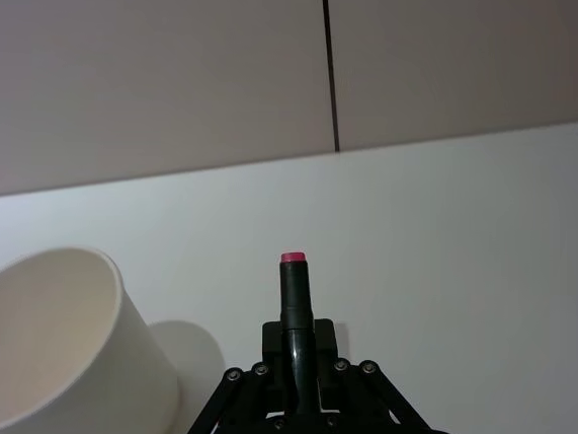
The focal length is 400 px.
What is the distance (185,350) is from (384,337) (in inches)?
6.04

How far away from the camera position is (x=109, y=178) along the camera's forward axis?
48.6 centimetres

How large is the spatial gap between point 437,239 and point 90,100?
366 millimetres

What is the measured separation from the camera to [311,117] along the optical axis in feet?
1.414

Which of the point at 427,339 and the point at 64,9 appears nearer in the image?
the point at 427,339

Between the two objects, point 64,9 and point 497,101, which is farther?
point 497,101

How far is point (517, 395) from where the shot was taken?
255mm

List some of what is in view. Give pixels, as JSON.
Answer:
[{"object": "pen", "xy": [296, 291]}, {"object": "cup", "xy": [59, 349]}]

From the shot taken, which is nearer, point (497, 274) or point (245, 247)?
point (497, 274)

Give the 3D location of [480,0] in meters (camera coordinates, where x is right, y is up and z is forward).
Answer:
(0.169, 0.191, 0.344)

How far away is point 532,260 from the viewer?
0.312 m

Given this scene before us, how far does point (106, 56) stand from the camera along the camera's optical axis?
372 mm

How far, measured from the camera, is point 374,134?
0.450 m

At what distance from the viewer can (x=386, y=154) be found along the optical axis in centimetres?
43.2

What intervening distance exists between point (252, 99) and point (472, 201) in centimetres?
23.9

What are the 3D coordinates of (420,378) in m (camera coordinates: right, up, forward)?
(0.090, -0.110, 0.270)

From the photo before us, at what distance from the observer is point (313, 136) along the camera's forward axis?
451 mm

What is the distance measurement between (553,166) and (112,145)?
0.461 meters
